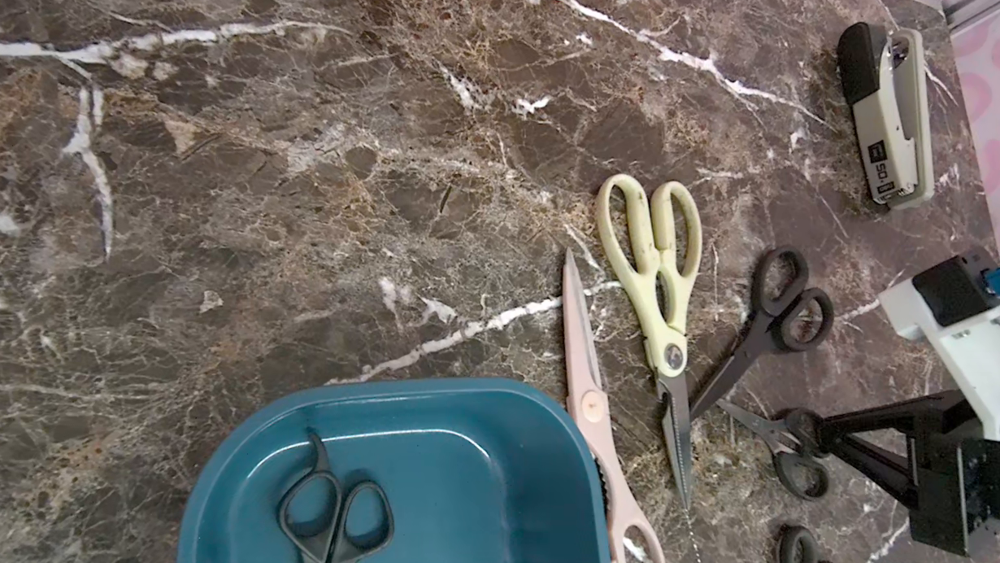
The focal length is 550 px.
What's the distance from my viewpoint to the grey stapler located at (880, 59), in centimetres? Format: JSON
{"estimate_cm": 46.3}
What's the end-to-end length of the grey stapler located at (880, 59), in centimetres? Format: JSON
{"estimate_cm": 14.6}
